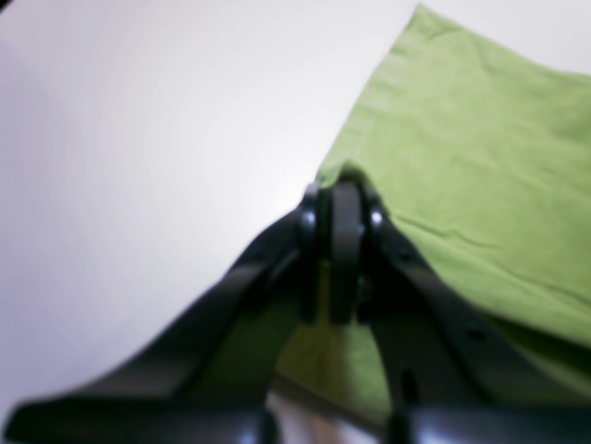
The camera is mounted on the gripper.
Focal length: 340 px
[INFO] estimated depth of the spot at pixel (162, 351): 2.3 in
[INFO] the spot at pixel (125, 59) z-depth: 10.2 in
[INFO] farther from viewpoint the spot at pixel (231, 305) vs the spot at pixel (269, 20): The spot at pixel (269, 20)
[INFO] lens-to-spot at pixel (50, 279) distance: 7.3 in
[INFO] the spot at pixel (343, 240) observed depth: 3.8 in
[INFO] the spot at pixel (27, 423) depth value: 1.6 in
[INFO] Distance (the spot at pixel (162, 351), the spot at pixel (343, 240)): 2.2 in
